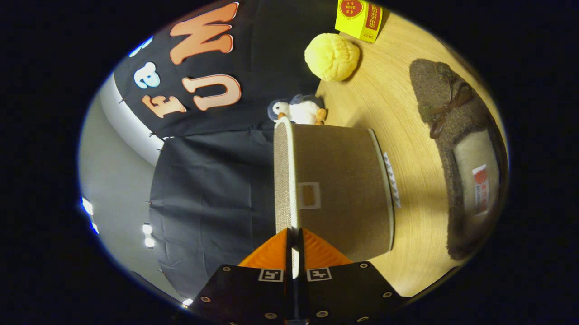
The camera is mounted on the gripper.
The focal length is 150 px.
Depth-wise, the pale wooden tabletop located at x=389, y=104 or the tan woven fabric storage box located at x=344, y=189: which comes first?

The tan woven fabric storage box.

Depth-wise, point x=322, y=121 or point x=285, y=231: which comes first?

Point x=285, y=231.

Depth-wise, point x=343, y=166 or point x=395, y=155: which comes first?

Point x=343, y=166.

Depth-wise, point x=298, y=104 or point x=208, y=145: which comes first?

Point x=298, y=104.

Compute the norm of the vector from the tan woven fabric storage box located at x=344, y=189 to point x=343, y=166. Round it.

Approximately 3cm.

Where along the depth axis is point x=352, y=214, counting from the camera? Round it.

Approximately 17cm.

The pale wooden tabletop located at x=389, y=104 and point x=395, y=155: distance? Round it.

Approximately 11cm.

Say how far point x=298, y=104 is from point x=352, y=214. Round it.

Approximately 44cm.

